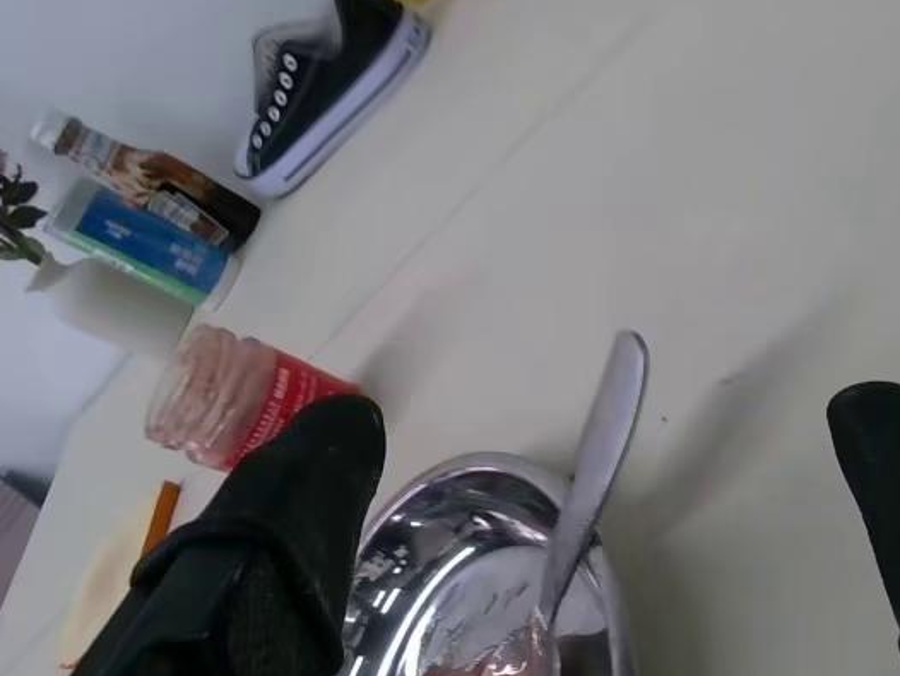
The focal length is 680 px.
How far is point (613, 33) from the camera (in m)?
0.316
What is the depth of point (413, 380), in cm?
30.9
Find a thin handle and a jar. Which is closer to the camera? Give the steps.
Thin handle: pixel (575, 538), depth ≈ 15.7 cm
Jar: pixel (230, 392), depth ≈ 27.3 cm
Comparison: 15.7 < 27.3
Closer: thin handle
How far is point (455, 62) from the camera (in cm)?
45.8
